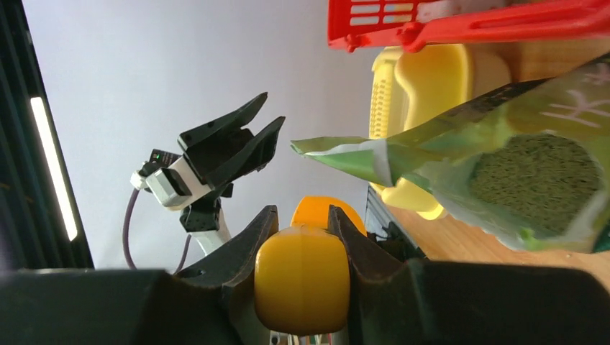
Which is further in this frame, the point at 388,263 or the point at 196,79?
the point at 196,79

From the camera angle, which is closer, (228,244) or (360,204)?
(228,244)

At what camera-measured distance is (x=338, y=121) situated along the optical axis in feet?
3.129

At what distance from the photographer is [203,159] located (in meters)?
0.395

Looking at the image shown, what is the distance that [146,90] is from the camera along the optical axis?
2.838ft

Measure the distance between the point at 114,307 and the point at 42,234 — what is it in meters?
2.989

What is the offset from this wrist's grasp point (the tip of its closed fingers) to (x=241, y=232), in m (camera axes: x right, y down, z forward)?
(-0.014, 0.002, -0.047)

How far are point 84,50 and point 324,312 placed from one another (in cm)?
100.6

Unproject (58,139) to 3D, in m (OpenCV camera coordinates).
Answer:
(-0.705, -0.092, 0.886)

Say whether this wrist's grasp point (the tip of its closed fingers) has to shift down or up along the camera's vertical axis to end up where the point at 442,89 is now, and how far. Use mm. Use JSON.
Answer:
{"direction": "up", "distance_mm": 124}

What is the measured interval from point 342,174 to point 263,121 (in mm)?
309

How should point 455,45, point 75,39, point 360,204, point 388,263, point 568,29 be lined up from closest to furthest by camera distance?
point 388,263 < point 568,29 < point 455,45 < point 75,39 < point 360,204

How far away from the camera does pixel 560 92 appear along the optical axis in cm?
18.8

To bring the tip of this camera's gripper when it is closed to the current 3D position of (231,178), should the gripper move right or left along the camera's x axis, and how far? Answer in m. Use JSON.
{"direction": "left", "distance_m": 0.086}

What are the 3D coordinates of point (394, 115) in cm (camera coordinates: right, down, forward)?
(20.9, -12.5, 69.6)

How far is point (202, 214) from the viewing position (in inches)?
20.01

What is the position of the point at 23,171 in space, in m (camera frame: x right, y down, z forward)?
(-1.953, 0.005, 2.142)

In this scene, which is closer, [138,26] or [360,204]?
[138,26]

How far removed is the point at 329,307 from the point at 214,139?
0.357 metres

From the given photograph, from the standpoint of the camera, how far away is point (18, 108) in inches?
83.04

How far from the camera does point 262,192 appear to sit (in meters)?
1.011

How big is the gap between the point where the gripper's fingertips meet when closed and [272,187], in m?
0.865

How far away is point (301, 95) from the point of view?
91.5 cm

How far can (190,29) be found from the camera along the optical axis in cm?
82.4

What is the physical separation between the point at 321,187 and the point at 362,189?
0.142m

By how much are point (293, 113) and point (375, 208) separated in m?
0.395

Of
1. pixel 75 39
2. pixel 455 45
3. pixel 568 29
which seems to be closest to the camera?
pixel 568 29
